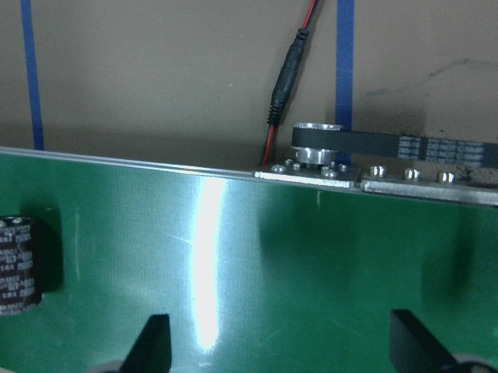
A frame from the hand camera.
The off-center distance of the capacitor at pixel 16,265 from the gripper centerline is 15 cm left.
